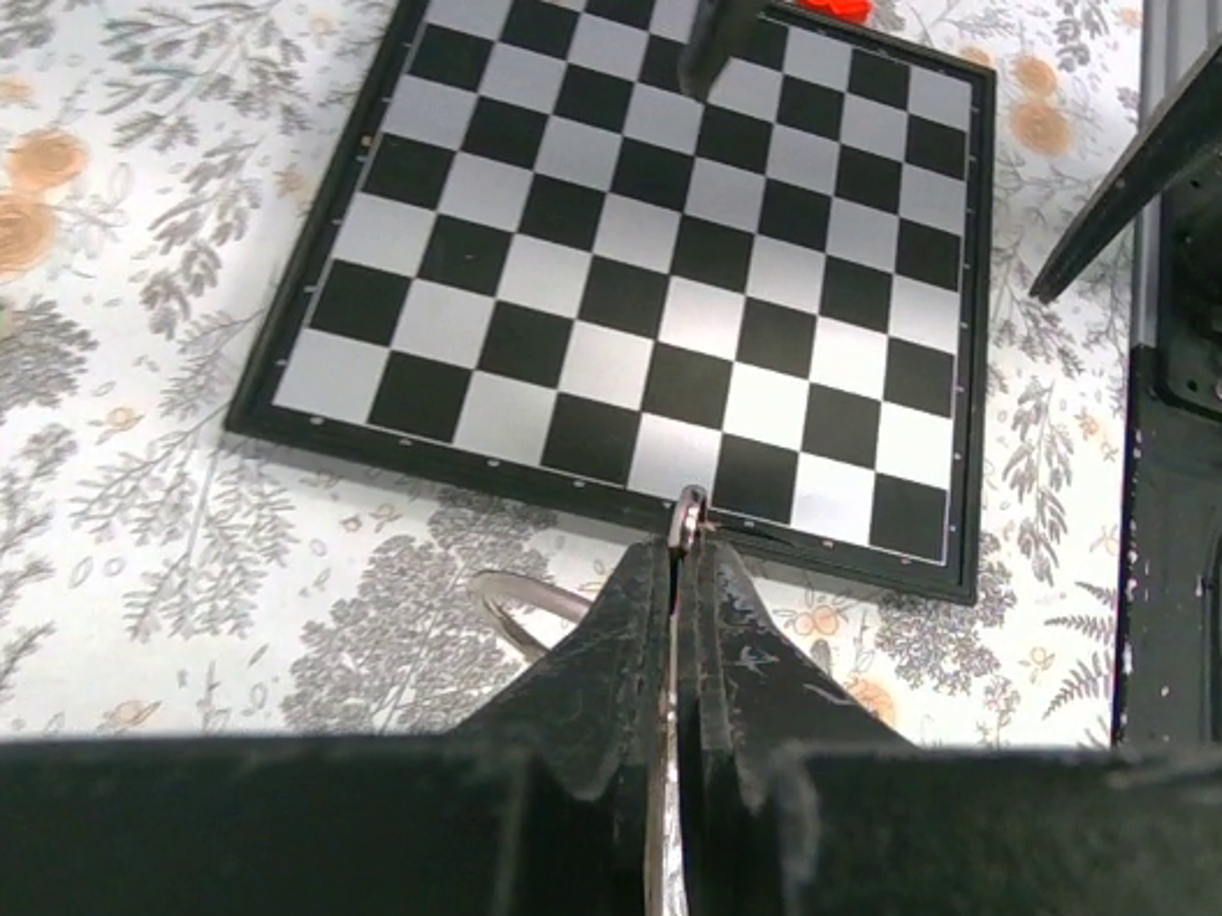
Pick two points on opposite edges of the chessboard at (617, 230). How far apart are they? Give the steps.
True size ≈ 31.3 cm
Edge pixels: (332, 163), (984, 318)
Size in the image = √((984 - 332)² + (318 - 163)²) = 670 px
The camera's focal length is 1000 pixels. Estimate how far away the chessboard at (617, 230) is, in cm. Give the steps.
Depth = focal length · true size / size in the image = 1000 · 31.3 / 670 = 46.7 cm
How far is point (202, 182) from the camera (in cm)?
44.4
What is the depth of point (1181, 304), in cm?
54.2
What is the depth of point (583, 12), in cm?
50.8
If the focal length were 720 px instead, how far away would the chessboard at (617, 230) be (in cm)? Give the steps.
Depth = focal length · true size / size in the image = 720 · 31.3 / 670 = 33.6 cm
